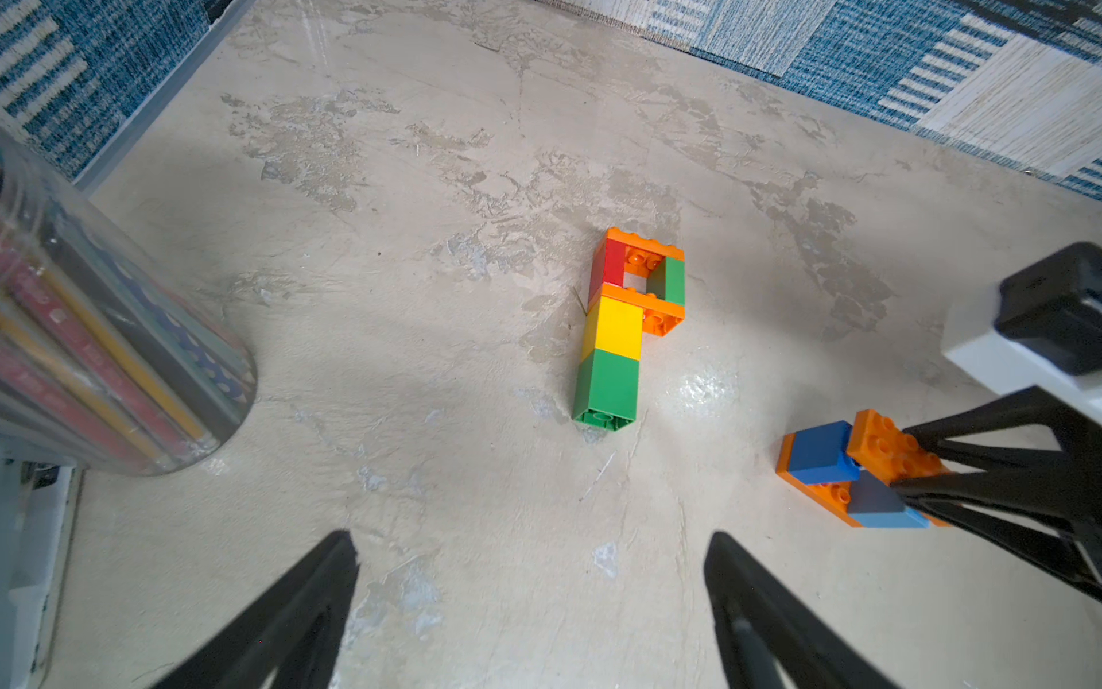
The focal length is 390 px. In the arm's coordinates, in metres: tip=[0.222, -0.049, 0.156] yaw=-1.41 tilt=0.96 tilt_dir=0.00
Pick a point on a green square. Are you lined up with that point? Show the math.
Green square: pixel (673, 277)
Spot straight below the gripper: (479, 548)
Offset right in the image ~ 0.133 m
Offset up in the image ~ 0.169 m
Image right, in the arm's axes = (cos(yaw), sin(yaw)) = (cos(-1.41), sin(-1.41)) = (0.160, -0.987)
Image up, in the arm's axes = (-sin(yaw), cos(yaw)) = (0.987, 0.160)
Move = offset right * image right + offset up * image up = 0.133 * (0.160, -0.987) + 0.169 * (0.987, 0.160) = (0.188, -0.104) m
Target = tip + move = (0.222, -0.049) + (0.188, -0.104) = (0.410, -0.153) m
Distance to move = sqrt(0.188**2 + (-0.104)**2) = 0.215 m
Lined up (within 0.02 m)? 0.215 >= 0.02, so no
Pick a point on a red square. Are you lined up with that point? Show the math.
Red square: pixel (608, 265)
Spot straight below the gripper: (479, 548)
Offset right in the image ~ 0.082 m
Offset up in the image ~ 0.172 m
Image right, in the arm's axes = (cos(yaw), sin(yaw)) = (cos(-1.41), sin(-1.41)) = (0.160, -0.987)
Image up, in the arm's axes = (-sin(yaw), cos(yaw)) = (0.987, 0.160)
Move = offset right * image right + offset up * image up = 0.082 * (0.160, -0.987) + 0.172 * (0.987, 0.160) = (0.183, -0.053) m
Target = tip + move = (0.222, -0.049) + (0.183, -0.053) = (0.405, -0.102) m
Distance to move = sqrt(0.183**2 + (-0.053)**2) = 0.191 m
Lined up (within 0.02 m)? 0.191 >= 0.02, so no
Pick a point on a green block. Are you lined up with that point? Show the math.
Green block: pixel (611, 383)
Spot straight below the gripper: (479, 548)
Offset right in the image ~ 0.075 m
Offset up in the image ~ 0.086 m
Image right, in the arm's axes = (cos(yaw), sin(yaw)) = (cos(-1.41), sin(-1.41)) = (0.160, -0.987)
Image up, in the arm's axes = (-sin(yaw), cos(yaw)) = (0.987, 0.160)
Move = offset right * image right + offset up * image up = 0.075 * (0.160, -0.987) + 0.086 * (0.987, 0.160) = (0.097, -0.060) m
Target = tip + move = (0.222, -0.049) + (0.097, -0.060) = (0.319, -0.109) m
Distance to move = sqrt(0.097**2 + (-0.060)**2) = 0.114 m
Lined up (within 0.02 m)? 0.114 >= 0.02, so no
